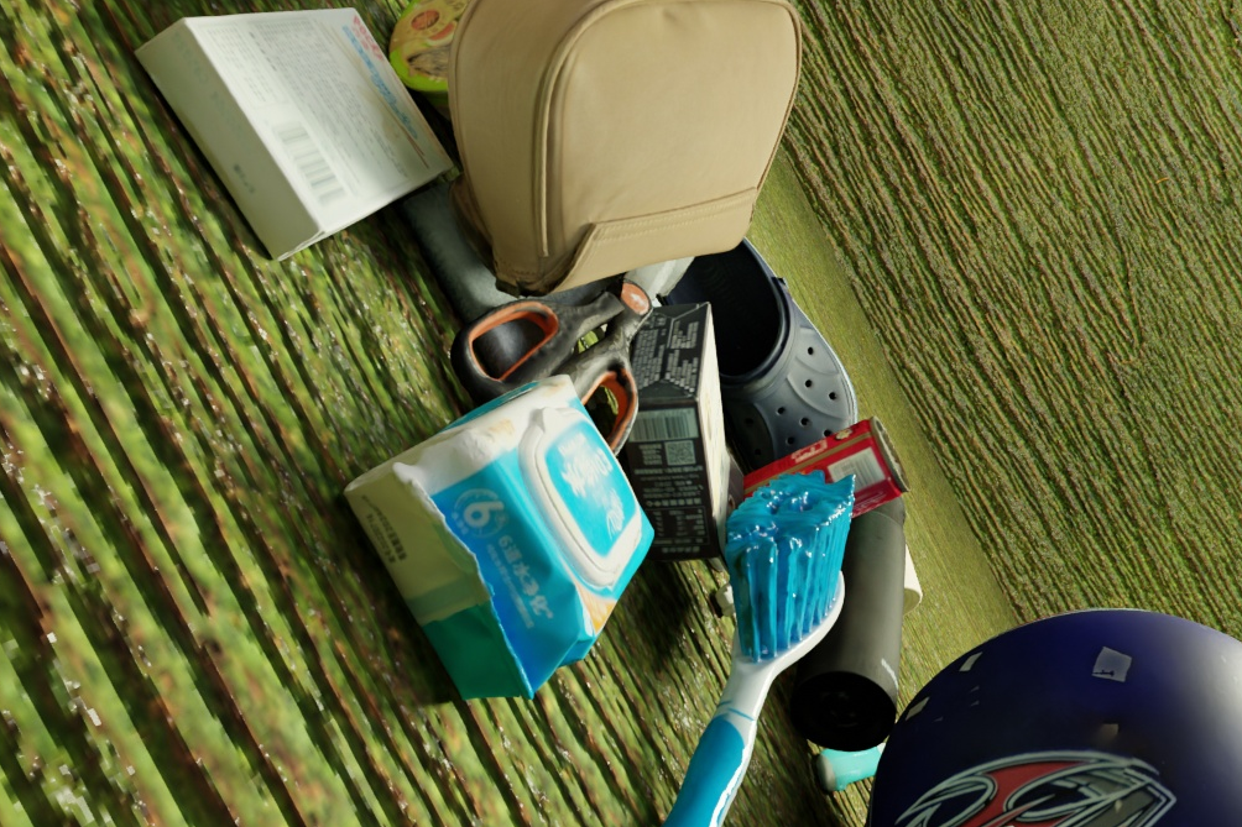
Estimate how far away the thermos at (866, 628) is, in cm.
81.6
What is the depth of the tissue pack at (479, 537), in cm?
42.7
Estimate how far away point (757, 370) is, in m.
0.849
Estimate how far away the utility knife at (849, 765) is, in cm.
81.9
